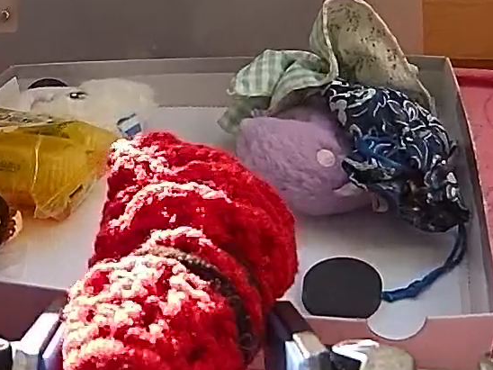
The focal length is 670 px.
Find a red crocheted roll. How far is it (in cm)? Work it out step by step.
Location: (195, 253)
Edge pixels: (72, 290), (260, 344)
Size in the image = √((260 - 72)² + (344 - 290)²) = 196 px
Physical size ≈ 3.7 cm
Distance from the camera = focal length · physical size / size in the image = 670 · 3.7 / 196 = 12.6 cm
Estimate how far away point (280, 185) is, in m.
0.30
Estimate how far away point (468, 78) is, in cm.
43.0
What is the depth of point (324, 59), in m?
0.35
